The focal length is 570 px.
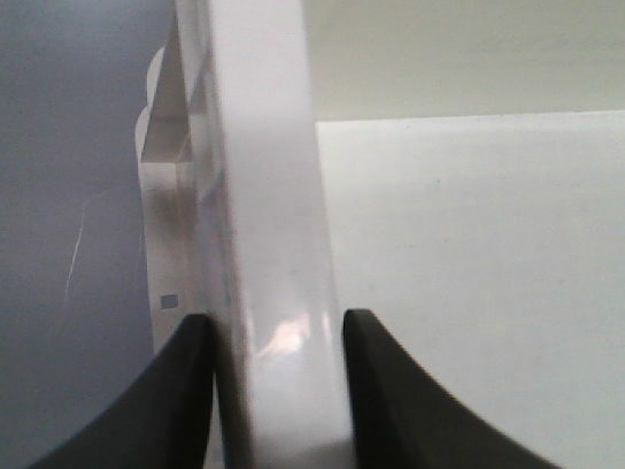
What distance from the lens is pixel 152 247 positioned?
1.120ft

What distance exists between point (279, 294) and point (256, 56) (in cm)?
4.0

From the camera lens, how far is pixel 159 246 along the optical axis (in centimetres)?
33.8

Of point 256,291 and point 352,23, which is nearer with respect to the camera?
point 256,291

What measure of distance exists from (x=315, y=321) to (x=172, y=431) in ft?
0.080

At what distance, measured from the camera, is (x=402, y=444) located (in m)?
0.073

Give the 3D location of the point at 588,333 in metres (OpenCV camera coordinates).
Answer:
(0.169, 0.061, 0.361)

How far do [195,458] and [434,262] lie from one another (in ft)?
0.932

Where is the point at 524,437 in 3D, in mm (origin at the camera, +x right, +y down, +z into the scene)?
(120, 115, 336)

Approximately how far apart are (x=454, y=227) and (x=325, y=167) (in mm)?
87

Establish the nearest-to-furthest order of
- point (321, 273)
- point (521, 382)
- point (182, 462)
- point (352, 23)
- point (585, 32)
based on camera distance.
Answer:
point (182, 462)
point (321, 273)
point (352, 23)
point (585, 32)
point (521, 382)

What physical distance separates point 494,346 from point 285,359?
0.285 meters

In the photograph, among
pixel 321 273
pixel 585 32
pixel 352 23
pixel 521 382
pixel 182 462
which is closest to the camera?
pixel 182 462

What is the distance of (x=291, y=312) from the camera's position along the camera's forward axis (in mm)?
82

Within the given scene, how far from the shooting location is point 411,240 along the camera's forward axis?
13.29 inches

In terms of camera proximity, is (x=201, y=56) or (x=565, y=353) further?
(x=565, y=353)

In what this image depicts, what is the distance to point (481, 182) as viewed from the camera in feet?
1.172

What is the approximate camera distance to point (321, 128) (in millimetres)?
331

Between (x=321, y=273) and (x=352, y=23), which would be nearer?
(x=321, y=273)

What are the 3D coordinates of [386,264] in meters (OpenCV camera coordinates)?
(0.043, 0.017, 0.330)

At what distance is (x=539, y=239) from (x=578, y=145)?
2.92 inches

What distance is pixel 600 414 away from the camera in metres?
0.351

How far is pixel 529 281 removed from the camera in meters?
0.355
